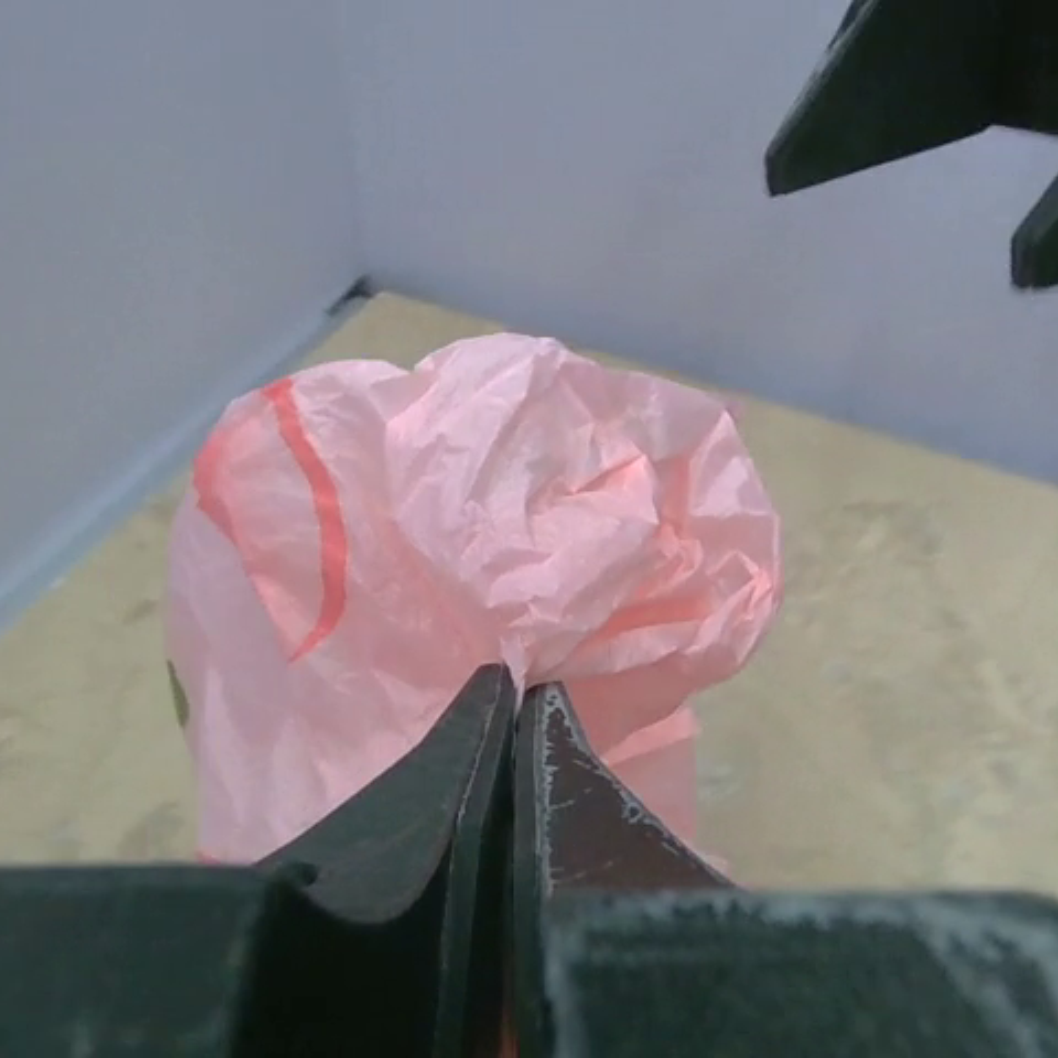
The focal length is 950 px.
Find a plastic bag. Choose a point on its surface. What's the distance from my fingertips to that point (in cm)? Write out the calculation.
Where the fingertips would meet: at (519, 693), depth ≈ 14.8 cm
Plastic bag: at (494, 505), depth ≈ 14.3 cm
Forward = object depth - fingertip depth = 14.3 - 14.8 = -0.5 cm
Right of the fingertips ≈ -0.3 cm
Down from the fingertips ≈ -2.9 cm
Straight-line distance = sqrt(forward^2 + right^2 + down^2) = sqrt((-0.5)^2 + (-0.3)^2 + (-2.9)^2) = 3.0 cm
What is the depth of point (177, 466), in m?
0.716
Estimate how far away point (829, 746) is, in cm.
56.3
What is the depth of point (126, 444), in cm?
70.6
